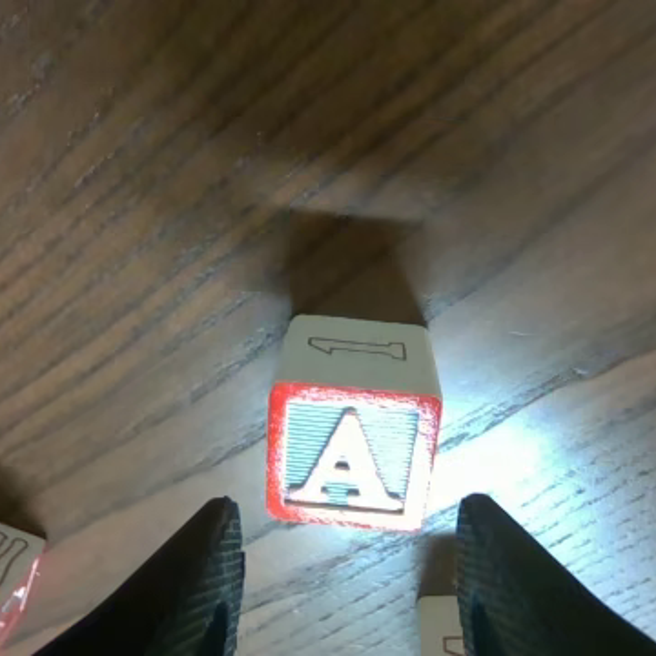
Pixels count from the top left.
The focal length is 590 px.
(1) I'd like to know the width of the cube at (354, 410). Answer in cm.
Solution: The estimated width of the cube at (354, 410) is 2.9 cm.
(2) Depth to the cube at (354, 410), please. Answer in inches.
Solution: From the lens, the cube at (354, 410) is about 4.0 in away.
